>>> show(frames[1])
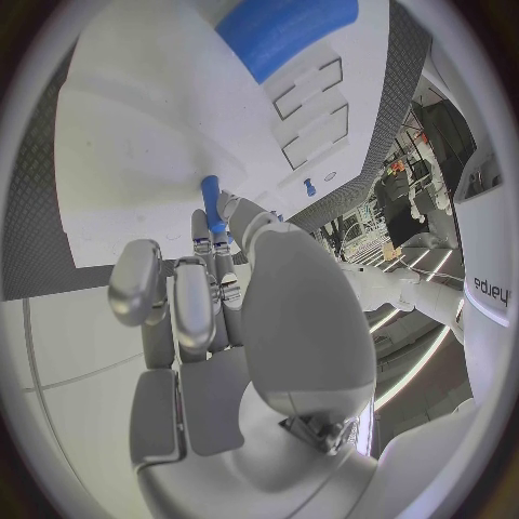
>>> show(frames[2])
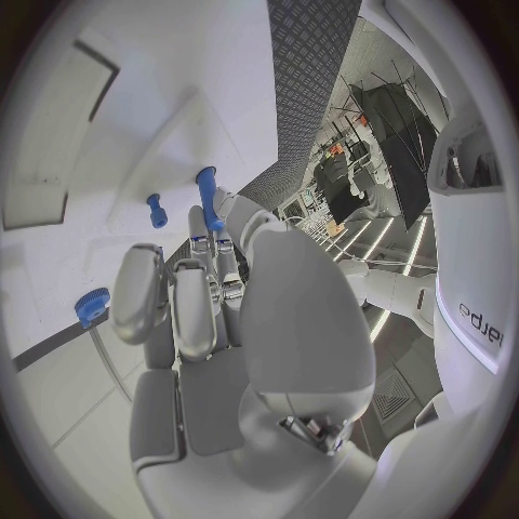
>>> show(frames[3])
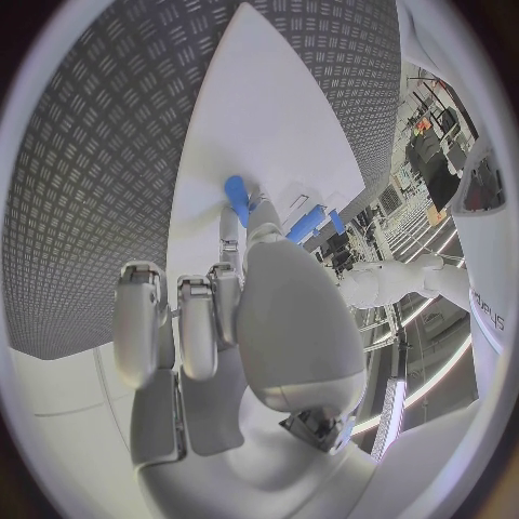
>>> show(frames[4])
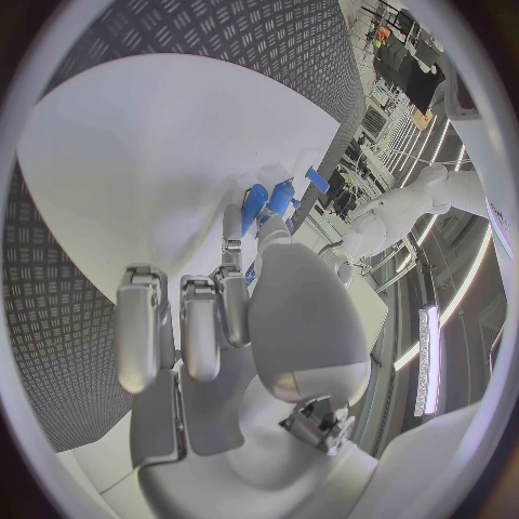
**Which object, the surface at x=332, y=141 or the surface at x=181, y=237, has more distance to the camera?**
the surface at x=332, y=141

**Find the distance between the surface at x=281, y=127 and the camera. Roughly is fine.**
4 in

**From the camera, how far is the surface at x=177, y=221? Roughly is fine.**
4 in

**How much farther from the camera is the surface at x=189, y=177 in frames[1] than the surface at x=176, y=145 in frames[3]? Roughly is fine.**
2 in

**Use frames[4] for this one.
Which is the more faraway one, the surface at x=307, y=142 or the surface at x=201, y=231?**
the surface at x=307, y=142

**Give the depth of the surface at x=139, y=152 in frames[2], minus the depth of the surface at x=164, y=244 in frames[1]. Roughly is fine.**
-6 in

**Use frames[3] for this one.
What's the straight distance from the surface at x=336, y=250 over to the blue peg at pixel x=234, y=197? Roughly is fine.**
78 in

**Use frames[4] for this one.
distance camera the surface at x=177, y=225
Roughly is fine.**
4 in

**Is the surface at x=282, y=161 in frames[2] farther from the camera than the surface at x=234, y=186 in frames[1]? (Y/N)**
Y

